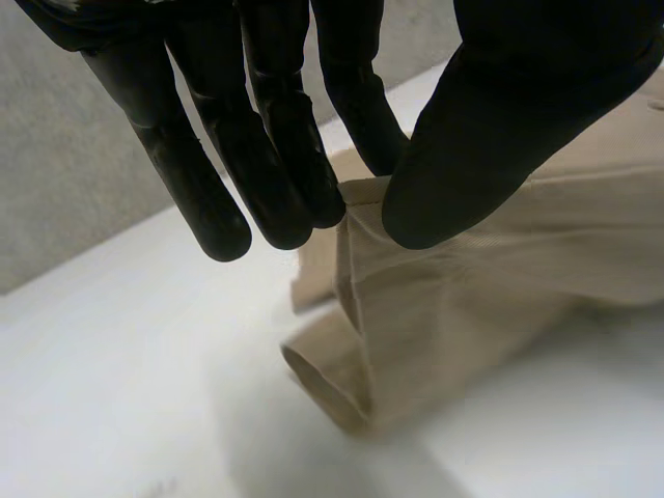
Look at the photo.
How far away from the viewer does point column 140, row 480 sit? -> 28.8 centimeters
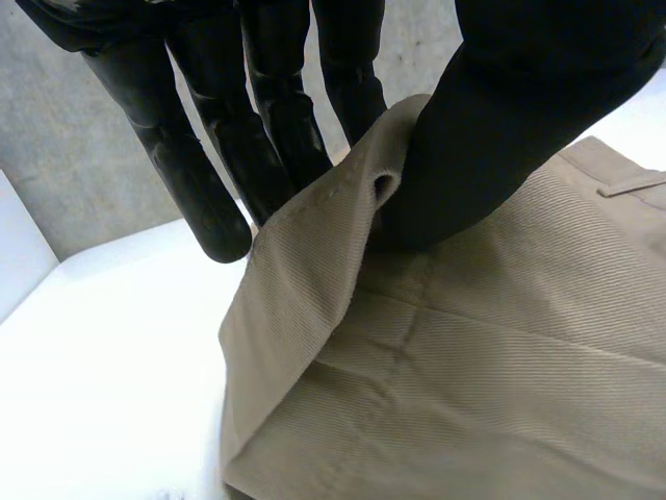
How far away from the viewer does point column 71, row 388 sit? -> 35.7 centimeters
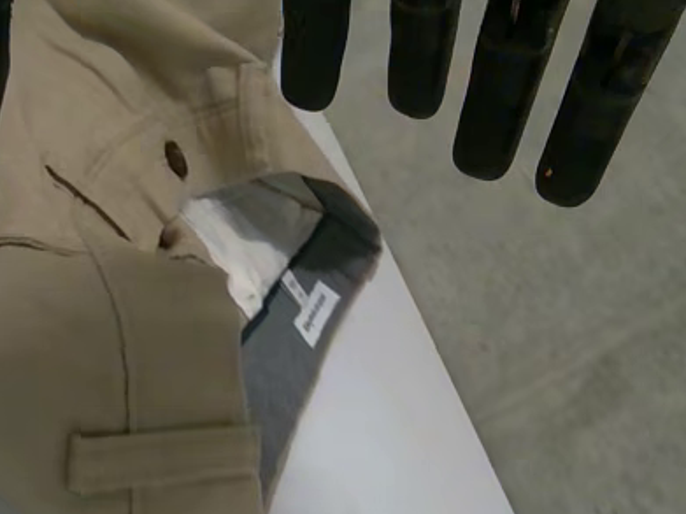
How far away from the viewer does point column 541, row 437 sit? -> 53.9 centimeters
